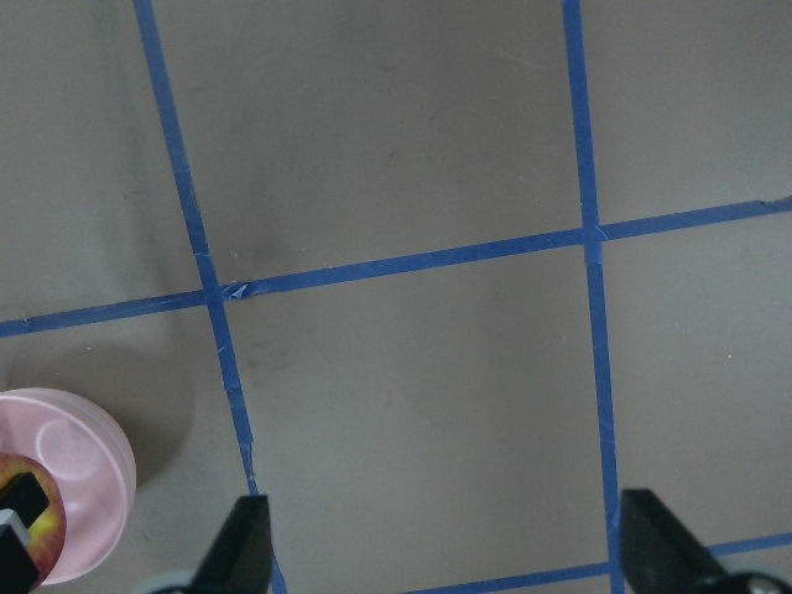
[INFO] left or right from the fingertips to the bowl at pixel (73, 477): left
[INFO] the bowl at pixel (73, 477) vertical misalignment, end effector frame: down by 0.081 m
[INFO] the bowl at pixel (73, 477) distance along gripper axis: 0.206 m
